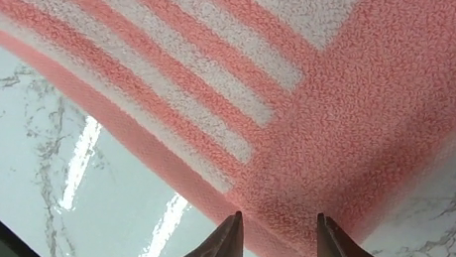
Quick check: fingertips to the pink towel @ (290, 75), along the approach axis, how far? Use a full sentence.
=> Depth-wise, along the approach, the pink towel @ (290, 75) lies in front of the fingers by 4 centimetres.
